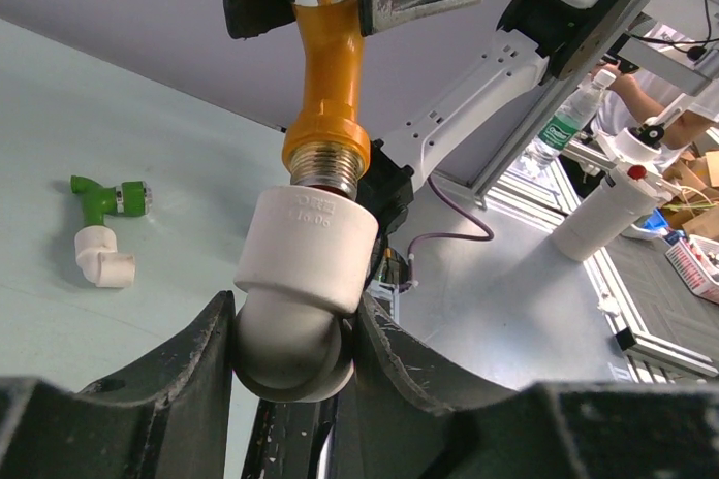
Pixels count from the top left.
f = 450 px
From the viewpoint of this photo, the white basket near (704,286) is two hundred eighty-nine centimetres away.
Side to side, the width of the white elbow fitting near (107,266) is about five centimetres.
The camera is separated from the white elbow fitting near (107,266) by forty-one centimetres.
